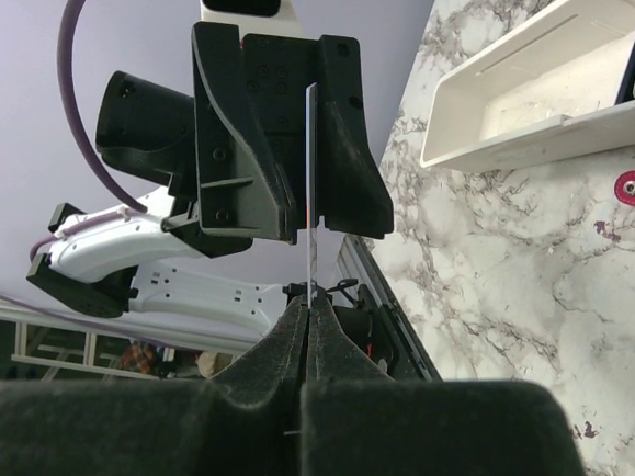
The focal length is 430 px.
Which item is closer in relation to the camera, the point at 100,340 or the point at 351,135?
the point at 351,135

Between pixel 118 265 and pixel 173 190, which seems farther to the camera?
pixel 118 265

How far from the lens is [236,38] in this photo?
20.2 cm

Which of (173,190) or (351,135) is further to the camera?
(173,190)

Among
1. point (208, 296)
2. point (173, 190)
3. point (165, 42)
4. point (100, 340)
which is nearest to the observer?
point (173, 190)

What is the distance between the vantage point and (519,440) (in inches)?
1.17

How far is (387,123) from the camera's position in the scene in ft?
2.684

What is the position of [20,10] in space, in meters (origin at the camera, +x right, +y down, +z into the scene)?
(-0.443, -0.339, 0.658)

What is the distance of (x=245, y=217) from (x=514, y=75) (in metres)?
0.318

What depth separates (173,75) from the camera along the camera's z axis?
733mm

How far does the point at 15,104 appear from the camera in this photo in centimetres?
70.7

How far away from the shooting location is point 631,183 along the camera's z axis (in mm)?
259

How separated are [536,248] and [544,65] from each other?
0.155 meters

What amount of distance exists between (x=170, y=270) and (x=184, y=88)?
1.165ft

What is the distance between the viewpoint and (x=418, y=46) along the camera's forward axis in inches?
30.51

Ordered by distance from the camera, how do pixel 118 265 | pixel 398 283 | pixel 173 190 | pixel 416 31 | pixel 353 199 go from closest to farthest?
pixel 353 199
pixel 173 190
pixel 118 265
pixel 398 283
pixel 416 31

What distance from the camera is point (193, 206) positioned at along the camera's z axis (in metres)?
0.369

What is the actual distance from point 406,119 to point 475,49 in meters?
0.193

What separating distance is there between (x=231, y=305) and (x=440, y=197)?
29.7cm

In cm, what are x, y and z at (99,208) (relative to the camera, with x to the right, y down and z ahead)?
(-39.4, -5.2, 78.7)

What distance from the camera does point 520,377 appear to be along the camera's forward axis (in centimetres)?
33.2

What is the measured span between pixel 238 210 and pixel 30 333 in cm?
289.0

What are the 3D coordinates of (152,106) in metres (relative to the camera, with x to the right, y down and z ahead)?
(-0.106, -0.084, 0.281)
